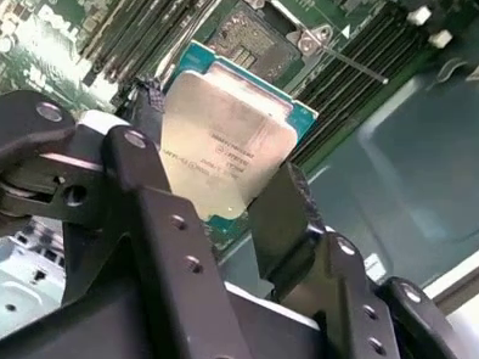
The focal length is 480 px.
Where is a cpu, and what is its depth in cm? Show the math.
Pixel: (223, 145)
Opposite edges: (163, 107), (273, 173)
Apparent size = √((273 - 163)² + (173 - 107)²) = 128 px
Physical size ≈ 4.1 cm
Distance = focal length × physical size / apparent size = 480 × 4.1 / 128 = 15.4 cm
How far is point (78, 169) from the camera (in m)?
0.105
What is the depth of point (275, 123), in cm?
14.7
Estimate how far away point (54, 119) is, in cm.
10.7
